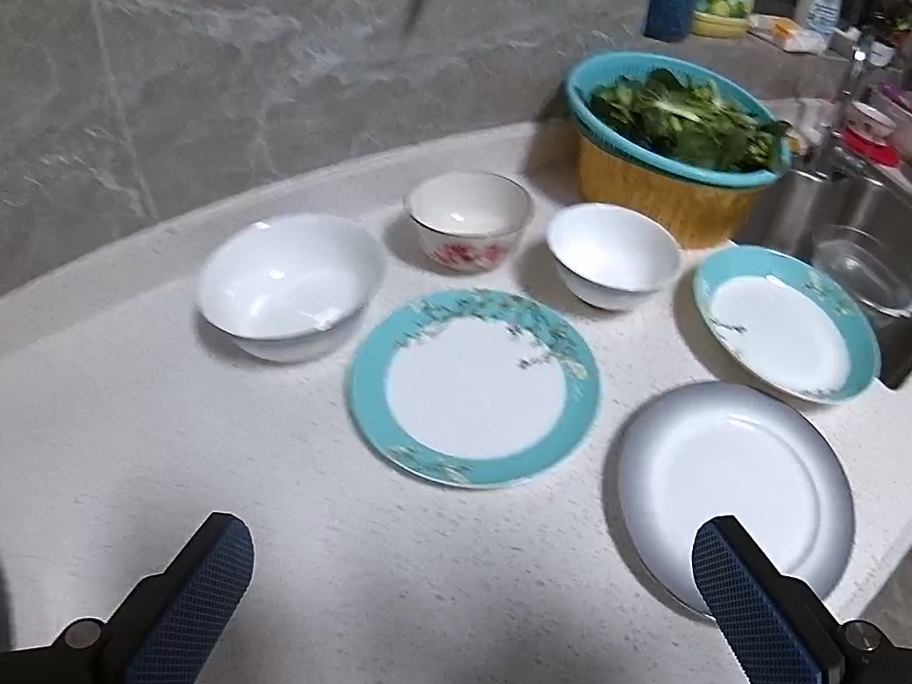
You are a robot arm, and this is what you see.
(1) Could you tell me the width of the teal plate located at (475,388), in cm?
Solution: 22.4 cm
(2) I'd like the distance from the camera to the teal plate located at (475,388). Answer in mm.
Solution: 490 mm
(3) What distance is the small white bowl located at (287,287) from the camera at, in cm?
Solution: 56.2 cm
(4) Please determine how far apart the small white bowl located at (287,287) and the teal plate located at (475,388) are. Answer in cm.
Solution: 24.7 cm
